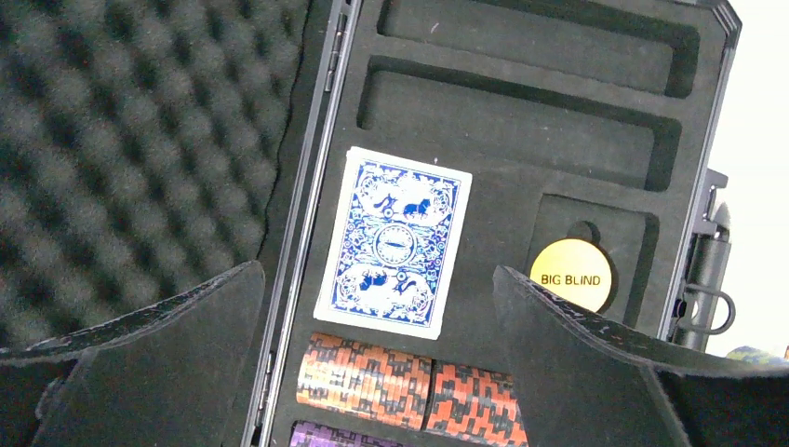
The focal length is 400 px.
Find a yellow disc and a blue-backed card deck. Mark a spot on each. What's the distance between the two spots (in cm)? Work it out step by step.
Yellow disc: pixel (570, 269), depth ≈ 23.1 cm
Blue-backed card deck: pixel (404, 196), depth ≈ 21.1 cm
Offset across the image ≈ 10.5 cm
Depth offset = 23.1 - 21.1 = 2.0 cm
Distance = √(offset across the image² + depth offset²) = √(10.5² + 2.0²) = 10.7 cm
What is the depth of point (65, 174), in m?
0.162
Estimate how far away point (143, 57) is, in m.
0.174
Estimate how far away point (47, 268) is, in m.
0.164
